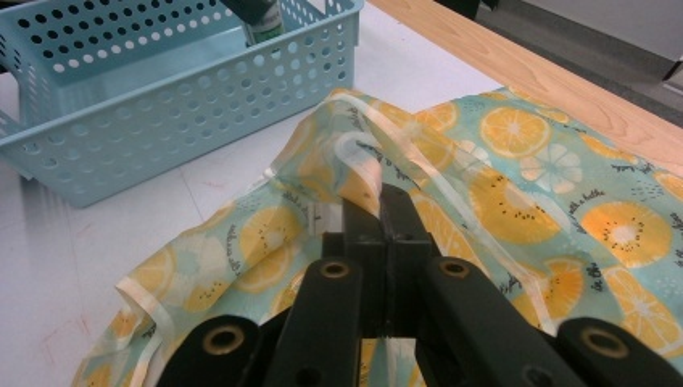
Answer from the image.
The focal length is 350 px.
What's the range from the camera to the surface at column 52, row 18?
That's 34.2 centimeters.
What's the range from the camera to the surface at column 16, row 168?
That's 23.4 centimeters.
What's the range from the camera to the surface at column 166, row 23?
That's 39.8 centimeters.
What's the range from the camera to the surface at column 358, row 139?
That's 14.1 centimeters.
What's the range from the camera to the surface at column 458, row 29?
That's 44.4 centimeters.
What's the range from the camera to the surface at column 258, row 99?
That's 29.6 centimeters.
